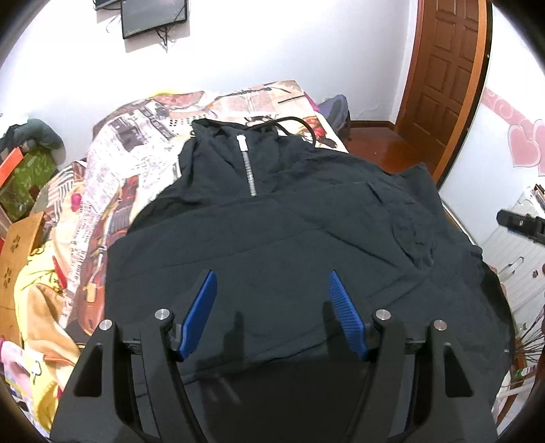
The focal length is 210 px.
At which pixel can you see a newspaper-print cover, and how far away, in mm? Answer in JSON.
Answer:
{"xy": [143, 136], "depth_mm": 457}

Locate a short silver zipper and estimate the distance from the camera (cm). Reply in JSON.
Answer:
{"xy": [248, 167], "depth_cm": 28.7}

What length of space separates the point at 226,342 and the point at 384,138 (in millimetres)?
2058

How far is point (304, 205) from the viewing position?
25.2 cm

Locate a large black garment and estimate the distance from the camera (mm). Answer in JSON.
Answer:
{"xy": [290, 222], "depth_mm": 240}

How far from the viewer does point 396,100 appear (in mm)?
1596

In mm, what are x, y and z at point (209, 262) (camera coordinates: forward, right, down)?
(216, -68, 45)

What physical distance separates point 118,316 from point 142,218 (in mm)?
145

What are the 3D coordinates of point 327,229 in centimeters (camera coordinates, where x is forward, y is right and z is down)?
(22.8, 6.1, 1.0)

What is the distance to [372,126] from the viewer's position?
1796 millimetres

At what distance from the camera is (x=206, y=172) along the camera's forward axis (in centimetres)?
28.7

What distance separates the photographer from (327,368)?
0.128 m

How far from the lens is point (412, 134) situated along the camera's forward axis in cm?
158.4

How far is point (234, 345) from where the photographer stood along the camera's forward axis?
0.153 m

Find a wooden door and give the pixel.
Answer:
(443, 78)

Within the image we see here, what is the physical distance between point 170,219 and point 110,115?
1.730 feet

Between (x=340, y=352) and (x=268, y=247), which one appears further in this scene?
(x=268, y=247)

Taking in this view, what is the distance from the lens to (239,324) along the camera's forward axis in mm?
166

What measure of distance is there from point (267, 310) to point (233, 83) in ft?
4.673

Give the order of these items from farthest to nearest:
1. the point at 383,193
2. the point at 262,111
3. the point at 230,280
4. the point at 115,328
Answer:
1. the point at 262,111
2. the point at 383,193
3. the point at 230,280
4. the point at 115,328

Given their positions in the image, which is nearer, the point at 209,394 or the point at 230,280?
the point at 209,394
